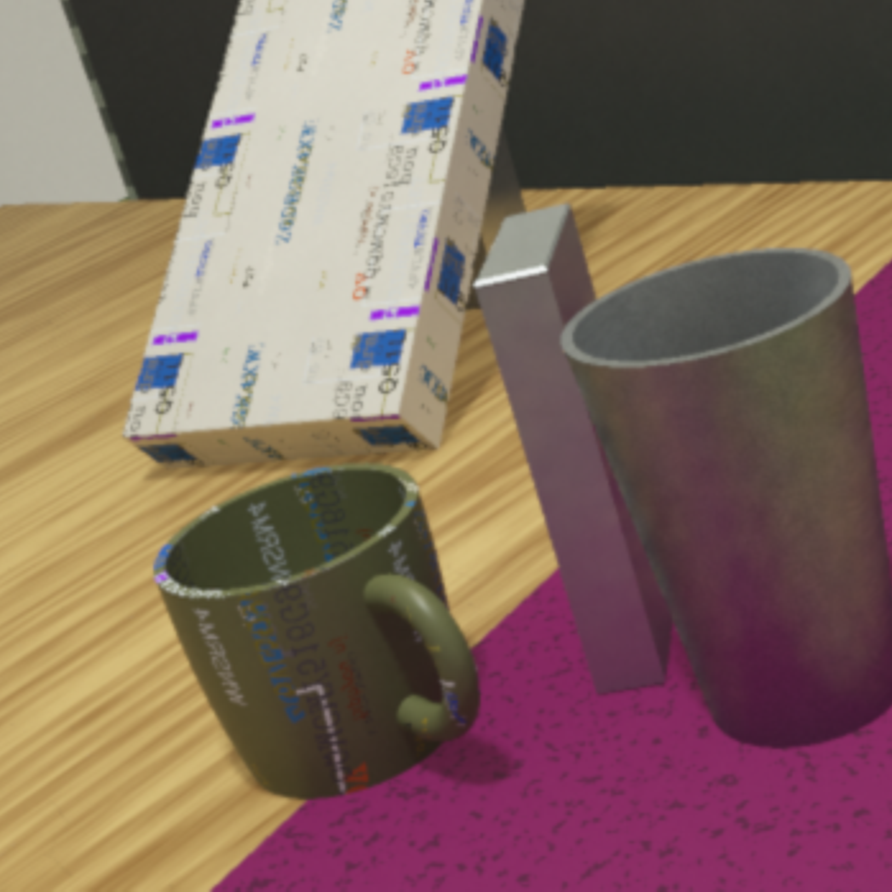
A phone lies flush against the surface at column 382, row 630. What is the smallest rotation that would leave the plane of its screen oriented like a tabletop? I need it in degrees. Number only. 87
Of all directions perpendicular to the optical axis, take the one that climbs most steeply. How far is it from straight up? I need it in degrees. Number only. 21
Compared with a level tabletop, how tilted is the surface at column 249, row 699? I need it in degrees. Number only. 84
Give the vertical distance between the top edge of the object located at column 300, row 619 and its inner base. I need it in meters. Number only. 0.07
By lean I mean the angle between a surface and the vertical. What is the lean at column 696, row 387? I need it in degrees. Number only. 5
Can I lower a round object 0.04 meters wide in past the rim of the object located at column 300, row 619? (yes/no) yes
